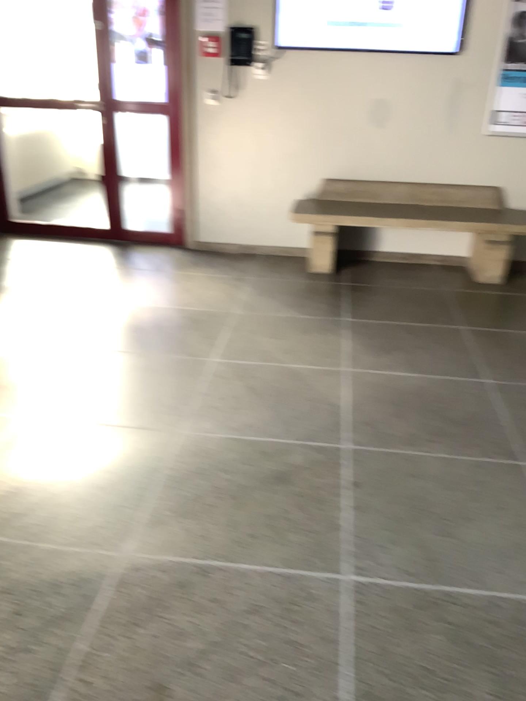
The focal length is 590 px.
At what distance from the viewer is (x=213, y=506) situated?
2027 mm

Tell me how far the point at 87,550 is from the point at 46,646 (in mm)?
331

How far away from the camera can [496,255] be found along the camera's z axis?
4172 mm

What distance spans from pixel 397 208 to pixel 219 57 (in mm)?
1679

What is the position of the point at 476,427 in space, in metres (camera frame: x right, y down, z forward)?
(0.91, 0.34, 2.52)

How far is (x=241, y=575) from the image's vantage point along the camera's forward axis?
1750 mm

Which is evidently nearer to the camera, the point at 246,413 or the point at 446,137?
the point at 246,413

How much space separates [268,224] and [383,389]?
232 centimetres

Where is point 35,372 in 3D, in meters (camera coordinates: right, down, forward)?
(-1.10, 0.12, 2.84)

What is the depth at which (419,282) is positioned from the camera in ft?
14.1

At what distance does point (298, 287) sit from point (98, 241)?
1.90m

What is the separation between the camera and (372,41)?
4035mm

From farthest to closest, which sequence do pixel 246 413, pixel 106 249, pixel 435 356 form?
1. pixel 106 249
2. pixel 435 356
3. pixel 246 413

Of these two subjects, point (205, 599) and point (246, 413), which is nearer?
point (205, 599)

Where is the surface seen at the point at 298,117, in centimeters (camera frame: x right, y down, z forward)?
(26, -171, 437)

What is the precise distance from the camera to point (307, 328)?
343 centimetres

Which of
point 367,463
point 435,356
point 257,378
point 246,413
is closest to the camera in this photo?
point 367,463

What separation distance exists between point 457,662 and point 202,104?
4.03 meters

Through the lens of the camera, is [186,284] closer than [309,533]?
No

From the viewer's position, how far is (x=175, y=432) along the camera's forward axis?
8.00 feet

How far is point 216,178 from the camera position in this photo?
15.2 ft

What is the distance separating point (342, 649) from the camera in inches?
60.6

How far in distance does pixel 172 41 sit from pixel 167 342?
2470 millimetres
